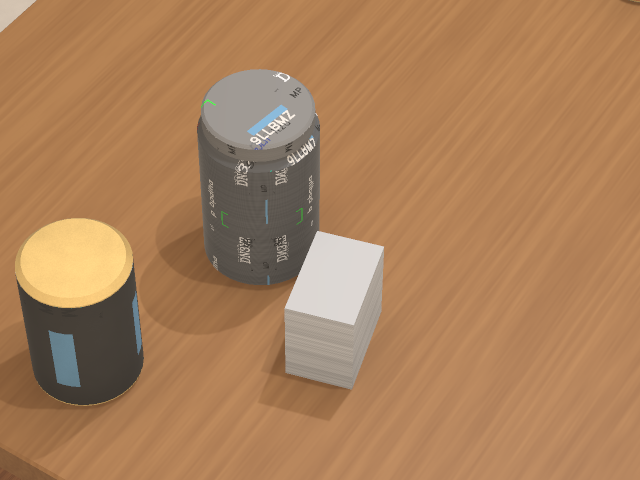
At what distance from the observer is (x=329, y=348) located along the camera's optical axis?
1209 mm

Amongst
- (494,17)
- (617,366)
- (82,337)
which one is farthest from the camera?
(494,17)

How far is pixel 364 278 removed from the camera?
47.60 inches

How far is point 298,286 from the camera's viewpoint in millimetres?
1204

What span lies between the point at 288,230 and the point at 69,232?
156 millimetres

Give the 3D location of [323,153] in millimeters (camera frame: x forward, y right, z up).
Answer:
(1378, 3, 64)

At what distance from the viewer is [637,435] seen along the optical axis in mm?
1211

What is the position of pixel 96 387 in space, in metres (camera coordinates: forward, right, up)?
(1.207, -0.145, -0.096)

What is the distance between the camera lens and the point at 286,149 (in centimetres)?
119.7

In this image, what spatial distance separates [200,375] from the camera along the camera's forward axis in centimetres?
124.1

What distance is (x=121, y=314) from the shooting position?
46.12 inches

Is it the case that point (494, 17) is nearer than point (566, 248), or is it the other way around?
point (566, 248)

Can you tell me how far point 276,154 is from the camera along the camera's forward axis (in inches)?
47.10

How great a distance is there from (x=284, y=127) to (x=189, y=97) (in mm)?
232

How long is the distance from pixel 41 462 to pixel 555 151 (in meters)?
0.451

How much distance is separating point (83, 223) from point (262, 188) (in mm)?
119

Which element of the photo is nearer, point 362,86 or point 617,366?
point 617,366
